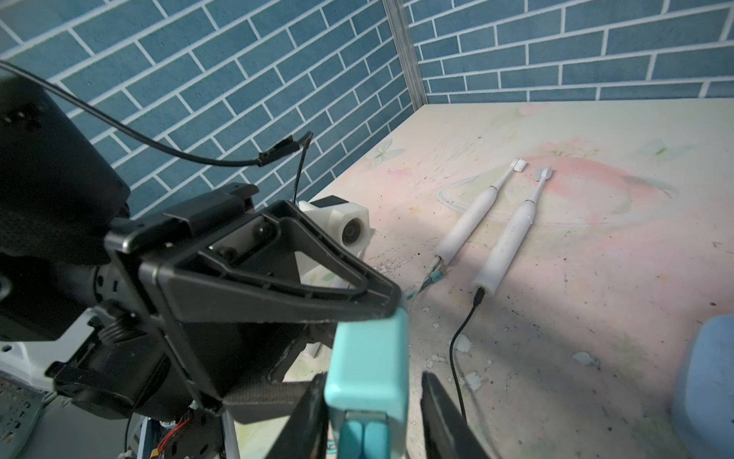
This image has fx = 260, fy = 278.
What's the distance to the surface at (388,159) from the camera position? Use centimeters. Reply in plain English.

In camera coordinates, the surface at (388,159) has a depth of 62.4 cm.

Is the separation between the surface at (468,371) and the camera under 20 cm? Return a boolean.

False

Report the depth difference of the surface at (466,106) with respect to the surface at (78,431). Use centimeters. Reply in plain English.

The extra depth of the surface at (466,106) over the surface at (78,431) is 22.1 cm.

What's the depth to the surface at (385,184)? Use centimeters. Reply in plain English.

The distance from the camera to the surface at (385,184) is 54.7 cm.

From the camera's point of view, is the surface at (78,135) or the surface at (490,424) farther away? Reply in plain English.

Out of the surface at (490,424) and the surface at (78,135), the one further from the camera is the surface at (490,424).

How far apart, point to point, are the surface at (388,159) and the surface at (78,431)? Use centimeters. Reply in plain English.

Measured in 3D, the distance from the surface at (388,159) to the surface at (78,431) is 73.5 cm.

Using depth, how far is the surface at (466,106) from the surface at (490,424)? Use centimeters. Reply in plain English.

The distance separating the surface at (466,106) and the surface at (490,424) is roughly 63.9 cm.

